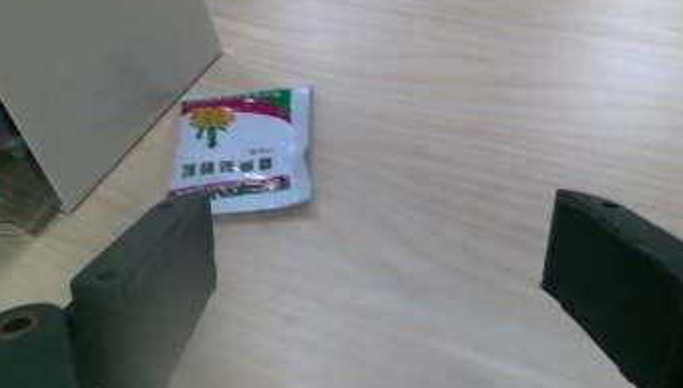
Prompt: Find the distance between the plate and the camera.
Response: I can't find the plate in this picture.

